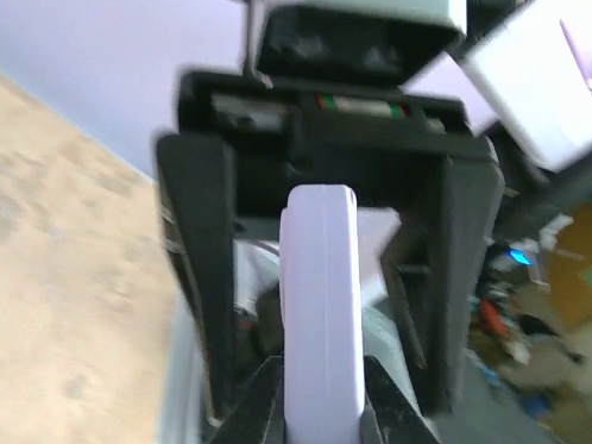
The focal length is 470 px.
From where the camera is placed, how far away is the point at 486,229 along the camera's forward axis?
5.60 inches

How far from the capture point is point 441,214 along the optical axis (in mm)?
143

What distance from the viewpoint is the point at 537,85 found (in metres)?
0.28

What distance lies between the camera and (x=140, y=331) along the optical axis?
49.8 cm

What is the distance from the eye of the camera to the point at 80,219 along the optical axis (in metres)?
0.52

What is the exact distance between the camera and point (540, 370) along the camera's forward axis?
4536mm

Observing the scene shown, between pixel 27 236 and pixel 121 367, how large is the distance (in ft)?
0.51

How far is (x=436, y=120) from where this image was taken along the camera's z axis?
158mm

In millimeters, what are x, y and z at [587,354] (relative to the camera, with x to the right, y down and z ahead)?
(3089, 1398, 4758)

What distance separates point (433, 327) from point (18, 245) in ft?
1.41

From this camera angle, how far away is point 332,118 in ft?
0.47

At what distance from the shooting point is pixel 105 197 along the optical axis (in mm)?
575

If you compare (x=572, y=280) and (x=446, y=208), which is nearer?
(x=446, y=208)

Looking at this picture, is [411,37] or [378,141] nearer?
[411,37]

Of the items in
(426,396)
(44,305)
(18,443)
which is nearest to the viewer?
(426,396)

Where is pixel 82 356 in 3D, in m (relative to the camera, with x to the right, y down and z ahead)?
(-0.194, 0.122, 0.430)

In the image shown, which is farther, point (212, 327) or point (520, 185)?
point (520, 185)

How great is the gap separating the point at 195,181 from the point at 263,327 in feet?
1.30

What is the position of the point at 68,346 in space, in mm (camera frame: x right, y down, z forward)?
(-204, 112, 424)

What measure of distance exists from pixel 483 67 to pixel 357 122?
5.82 inches

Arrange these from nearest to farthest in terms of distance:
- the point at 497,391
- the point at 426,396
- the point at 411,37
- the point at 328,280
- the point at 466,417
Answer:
the point at 328,280
the point at 411,37
the point at 426,396
the point at 466,417
the point at 497,391

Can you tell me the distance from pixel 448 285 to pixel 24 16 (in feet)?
2.15

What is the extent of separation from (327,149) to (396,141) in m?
0.02
